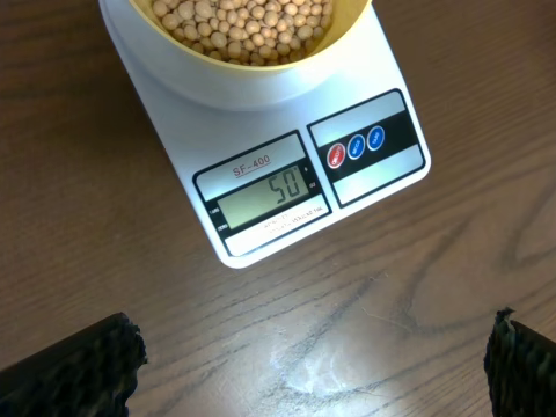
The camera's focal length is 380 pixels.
What's the left-right and up-down distance between where the gripper is pointing and the pale yellow bowl at pixel column 338, row 30?
A. right 11 millimeters, up 70 millimeters
B. right 11 millimeters, down 70 millimeters
A
How far from the tips of my gripper is the white scale at pixel column 286, row 166?
A. 143 millimeters
B. 739 millimeters
C. 427 millimeters
D. 247 millimeters
A
In the approach direction, what's the distance between the fingertips and the pale yellow bowl at pixel column 338, row 30?
A. 128 millimeters
B. 236 millimeters
C. 436 millimeters
D. 805 millimeters
A
